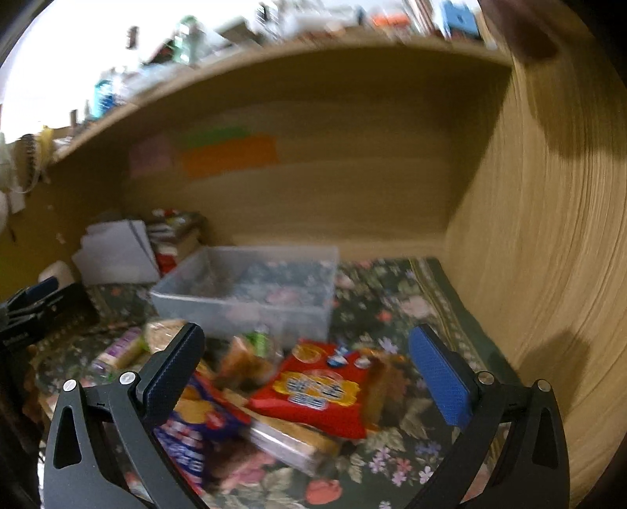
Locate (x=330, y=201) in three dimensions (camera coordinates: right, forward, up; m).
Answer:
(0.042, 0.442, 0.111)

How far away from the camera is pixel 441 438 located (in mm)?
154

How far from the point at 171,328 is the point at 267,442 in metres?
0.166

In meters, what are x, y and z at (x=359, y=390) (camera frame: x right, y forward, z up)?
(0.040, 0.168, -0.101)

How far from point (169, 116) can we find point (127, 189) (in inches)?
11.19

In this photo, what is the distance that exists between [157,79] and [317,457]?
1.296ft

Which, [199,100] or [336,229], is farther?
[336,229]

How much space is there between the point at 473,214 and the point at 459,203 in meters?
0.059

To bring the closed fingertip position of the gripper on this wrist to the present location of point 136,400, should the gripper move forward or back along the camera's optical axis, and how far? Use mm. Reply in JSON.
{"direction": "back", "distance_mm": 75}

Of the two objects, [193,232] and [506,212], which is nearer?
[506,212]

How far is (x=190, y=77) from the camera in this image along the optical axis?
0.571 feet

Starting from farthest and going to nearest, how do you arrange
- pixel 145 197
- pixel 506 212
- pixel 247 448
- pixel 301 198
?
pixel 145 197 > pixel 301 198 > pixel 506 212 > pixel 247 448

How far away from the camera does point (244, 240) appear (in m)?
0.512

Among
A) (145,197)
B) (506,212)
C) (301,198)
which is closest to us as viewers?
(506,212)

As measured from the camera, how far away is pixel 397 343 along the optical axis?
28.4 centimetres

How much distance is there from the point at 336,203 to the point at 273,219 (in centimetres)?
12.8

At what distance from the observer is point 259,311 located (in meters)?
0.276

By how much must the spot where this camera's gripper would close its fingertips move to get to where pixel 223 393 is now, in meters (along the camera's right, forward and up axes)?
(-0.076, 0.054, -0.080)

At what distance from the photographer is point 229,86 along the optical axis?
241mm

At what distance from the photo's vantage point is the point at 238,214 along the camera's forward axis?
1.586ft

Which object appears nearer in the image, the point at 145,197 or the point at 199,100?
the point at 199,100

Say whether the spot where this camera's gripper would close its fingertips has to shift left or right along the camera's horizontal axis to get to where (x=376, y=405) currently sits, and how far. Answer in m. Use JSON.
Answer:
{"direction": "right", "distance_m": 0.059}

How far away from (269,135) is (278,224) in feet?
0.581

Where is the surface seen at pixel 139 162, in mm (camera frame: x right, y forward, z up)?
(-407, 448, 239)

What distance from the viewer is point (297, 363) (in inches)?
8.13

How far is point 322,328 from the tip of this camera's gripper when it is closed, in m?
0.153

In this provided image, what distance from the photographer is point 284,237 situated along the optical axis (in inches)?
19.40
